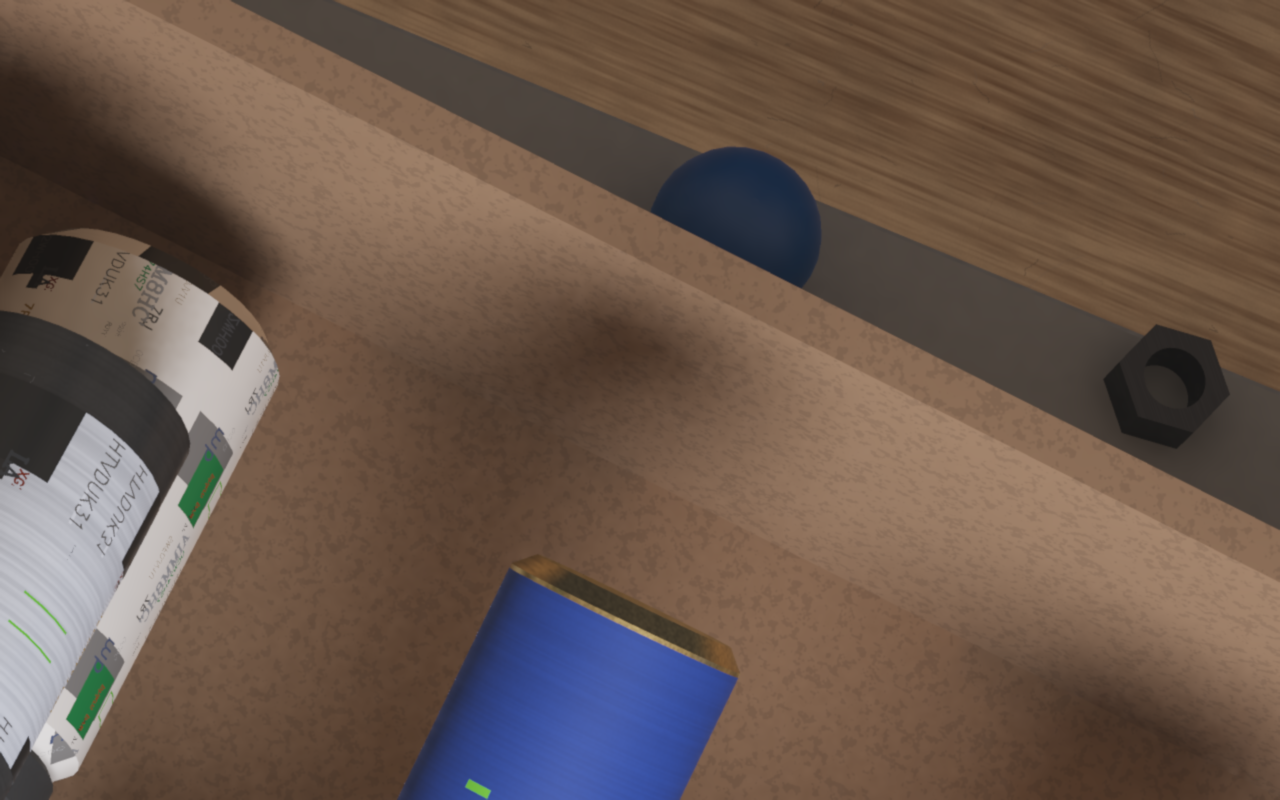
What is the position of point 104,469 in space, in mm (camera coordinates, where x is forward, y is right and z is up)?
(900, -112, -14)

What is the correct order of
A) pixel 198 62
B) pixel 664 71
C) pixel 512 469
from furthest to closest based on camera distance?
pixel 664 71 → pixel 512 469 → pixel 198 62

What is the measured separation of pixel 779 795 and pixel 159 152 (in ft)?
0.700

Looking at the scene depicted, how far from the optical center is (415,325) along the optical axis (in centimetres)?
103.3

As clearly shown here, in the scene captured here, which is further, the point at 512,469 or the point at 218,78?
the point at 512,469

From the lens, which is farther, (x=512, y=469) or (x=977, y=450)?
(x=512, y=469)

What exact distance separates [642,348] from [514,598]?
11.7 cm

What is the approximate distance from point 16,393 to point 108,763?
0.458 feet

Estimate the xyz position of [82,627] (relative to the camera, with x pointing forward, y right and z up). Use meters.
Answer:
(0.899, -0.116, -0.047)

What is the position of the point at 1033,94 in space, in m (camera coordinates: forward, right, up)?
(1.992, 0.181, 0.141)

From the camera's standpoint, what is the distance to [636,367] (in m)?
1.000

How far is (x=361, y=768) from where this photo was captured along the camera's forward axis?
1.019 metres

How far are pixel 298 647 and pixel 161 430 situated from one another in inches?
4.93

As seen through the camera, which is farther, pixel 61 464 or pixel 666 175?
pixel 666 175

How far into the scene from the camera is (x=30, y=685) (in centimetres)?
88.5

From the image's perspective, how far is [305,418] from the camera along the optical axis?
1.044 m

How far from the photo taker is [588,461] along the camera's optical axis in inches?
41.57

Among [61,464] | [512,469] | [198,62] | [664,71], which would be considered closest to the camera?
[61,464]

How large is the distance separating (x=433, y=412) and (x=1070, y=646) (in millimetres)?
164

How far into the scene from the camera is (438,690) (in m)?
1.029

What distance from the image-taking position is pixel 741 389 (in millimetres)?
986

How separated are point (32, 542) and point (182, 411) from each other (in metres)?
0.093

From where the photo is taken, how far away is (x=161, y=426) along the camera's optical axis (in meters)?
0.913
